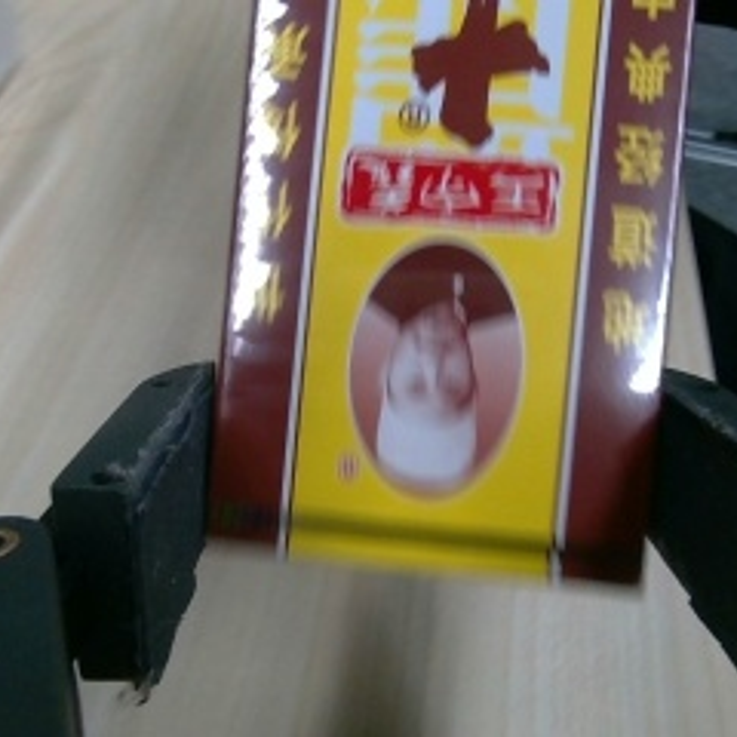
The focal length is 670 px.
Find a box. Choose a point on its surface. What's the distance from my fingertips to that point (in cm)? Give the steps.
Where the fingertips would meet: at (422, 413), depth ~ 11.4 cm
Box: at (443, 339), depth ~ 8.3 cm
Ahead = object depth - fingertip depth = 8.3 - 11.4 = -3.1 cm
Right of the fingertips ~ 0.0 cm
Down from the fingertips ~ -1.1 cm
Total distance = sqrt(ahead**2 + right**2 + down**2) = sqrt((-3.1)**2 + 0.0**2 + (-1.1)**2) = 3.3 cm
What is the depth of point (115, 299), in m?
0.203
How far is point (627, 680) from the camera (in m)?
0.155
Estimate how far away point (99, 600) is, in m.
0.067
